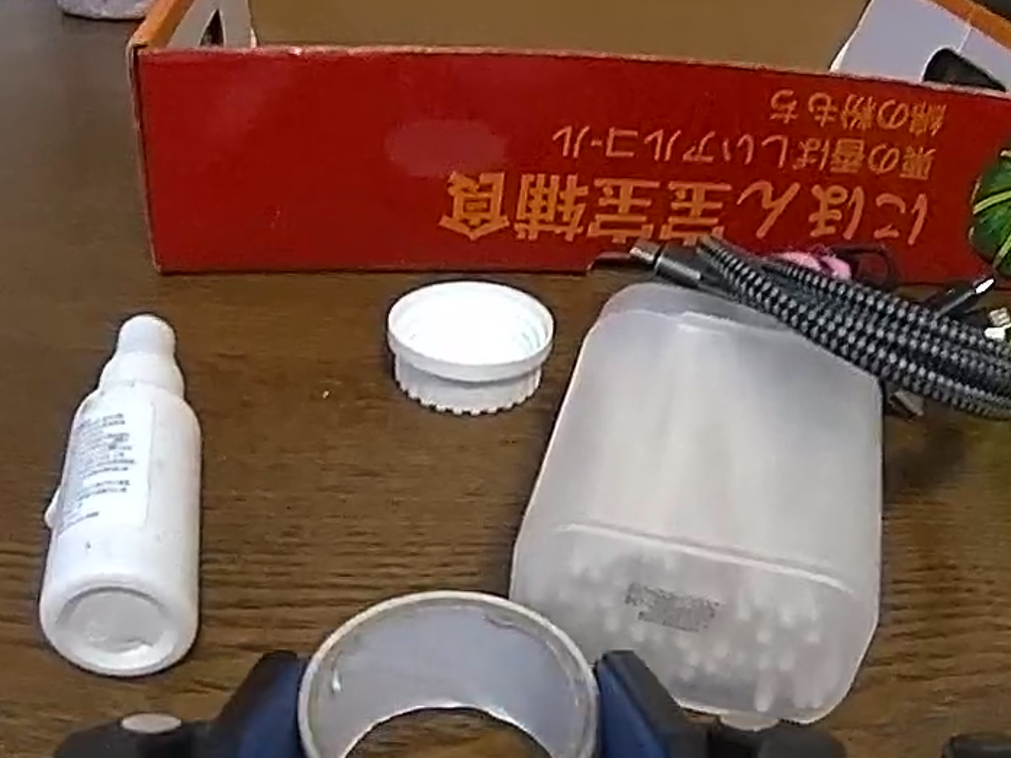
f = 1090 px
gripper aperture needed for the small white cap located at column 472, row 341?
0.039 metres.
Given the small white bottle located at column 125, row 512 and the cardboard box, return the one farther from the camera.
The cardboard box.
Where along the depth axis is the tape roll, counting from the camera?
0.172 metres.
